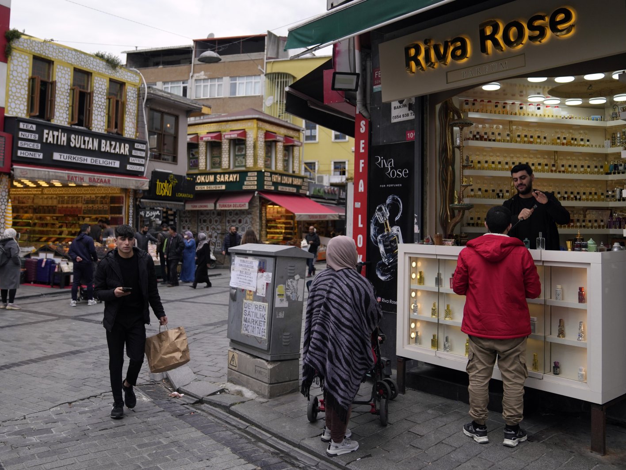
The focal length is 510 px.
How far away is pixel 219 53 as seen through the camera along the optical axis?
3573cm

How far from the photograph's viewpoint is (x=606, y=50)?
4.42 metres

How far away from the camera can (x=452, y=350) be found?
5.46 metres

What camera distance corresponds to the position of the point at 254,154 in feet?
85.6

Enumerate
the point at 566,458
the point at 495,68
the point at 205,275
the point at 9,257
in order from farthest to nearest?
1. the point at 205,275
2. the point at 9,257
3. the point at 495,68
4. the point at 566,458

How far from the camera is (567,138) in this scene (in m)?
7.20

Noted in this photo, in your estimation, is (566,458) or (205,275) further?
(205,275)

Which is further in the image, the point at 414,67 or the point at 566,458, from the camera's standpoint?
the point at 414,67

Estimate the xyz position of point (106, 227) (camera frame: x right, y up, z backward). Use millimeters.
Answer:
(-6042, 212, -14986)

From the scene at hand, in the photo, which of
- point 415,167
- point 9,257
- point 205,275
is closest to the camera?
point 415,167

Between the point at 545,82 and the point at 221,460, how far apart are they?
623 cm

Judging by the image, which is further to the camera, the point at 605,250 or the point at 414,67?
the point at 414,67

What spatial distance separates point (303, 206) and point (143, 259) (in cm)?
2221

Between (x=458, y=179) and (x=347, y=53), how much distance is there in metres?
2.42

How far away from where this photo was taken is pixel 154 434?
459 centimetres

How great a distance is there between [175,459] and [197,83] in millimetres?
34426

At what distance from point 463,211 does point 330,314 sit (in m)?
3.18

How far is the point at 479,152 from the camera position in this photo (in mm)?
7019

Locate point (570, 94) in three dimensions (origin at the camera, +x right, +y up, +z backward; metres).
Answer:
(3.70, 2.02, -7.29)

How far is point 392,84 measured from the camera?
248 inches

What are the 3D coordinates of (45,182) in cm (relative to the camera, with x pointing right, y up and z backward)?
(-998, 194, -1914)

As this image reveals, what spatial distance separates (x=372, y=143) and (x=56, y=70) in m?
14.3

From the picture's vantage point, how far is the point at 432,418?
488cm
